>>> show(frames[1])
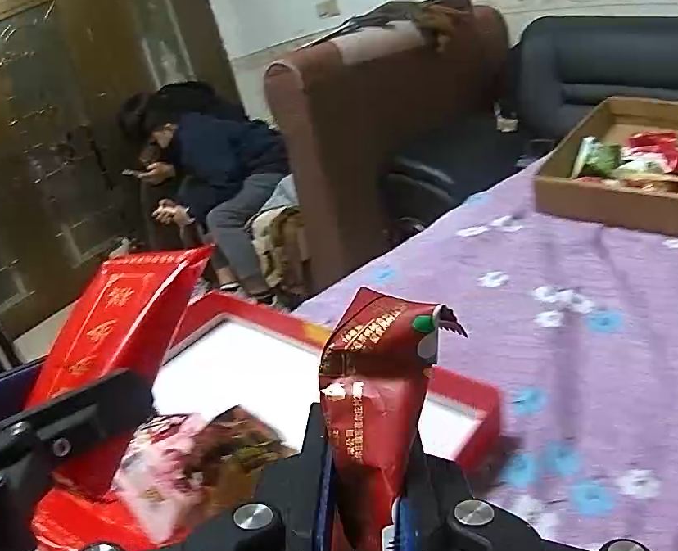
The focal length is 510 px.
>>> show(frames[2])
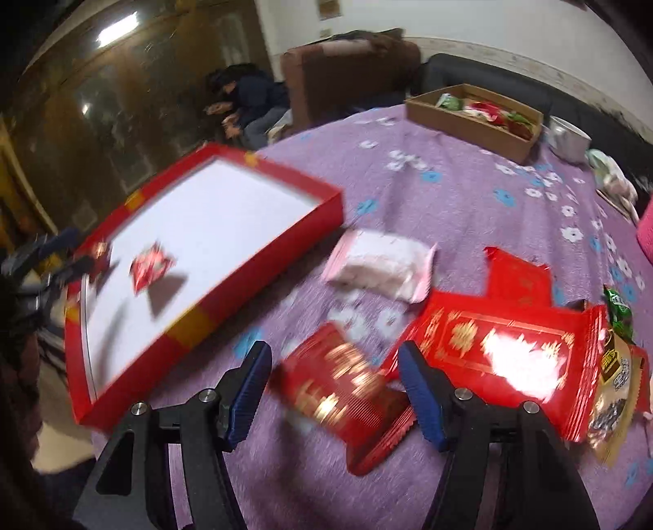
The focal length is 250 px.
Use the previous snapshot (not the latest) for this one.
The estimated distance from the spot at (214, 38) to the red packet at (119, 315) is 335.7cm.
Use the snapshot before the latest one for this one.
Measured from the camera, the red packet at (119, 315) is 16.6cm away.
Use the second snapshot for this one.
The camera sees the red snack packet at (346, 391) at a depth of 10.4cm.
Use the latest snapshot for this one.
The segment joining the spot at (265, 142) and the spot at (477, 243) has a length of 171.4cm.
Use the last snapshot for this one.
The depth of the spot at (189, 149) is 227.0cm.
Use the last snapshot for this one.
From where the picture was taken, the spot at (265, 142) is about 149.4cm away.
